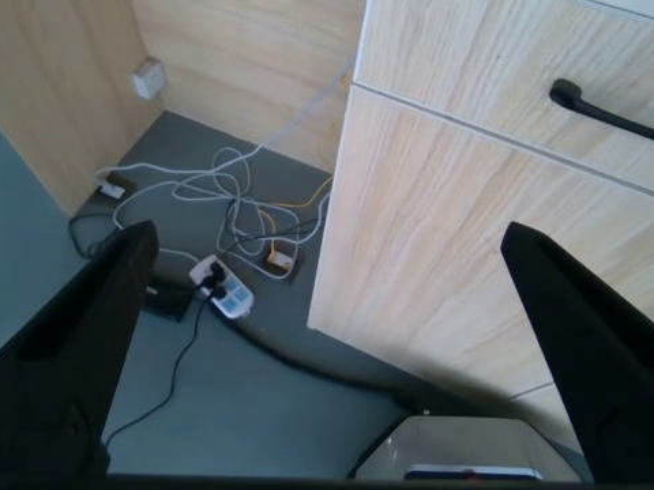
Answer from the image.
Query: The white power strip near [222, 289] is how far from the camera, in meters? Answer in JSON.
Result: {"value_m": 1.015}
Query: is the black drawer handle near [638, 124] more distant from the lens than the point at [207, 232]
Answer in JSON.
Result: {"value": false}
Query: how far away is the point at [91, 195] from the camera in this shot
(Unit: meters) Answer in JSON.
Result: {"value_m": 1.104}
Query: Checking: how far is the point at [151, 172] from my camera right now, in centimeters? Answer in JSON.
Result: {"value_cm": 114.2}
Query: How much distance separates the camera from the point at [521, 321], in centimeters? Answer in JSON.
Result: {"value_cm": 63.7}
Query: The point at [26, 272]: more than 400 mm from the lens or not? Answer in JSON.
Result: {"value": true}
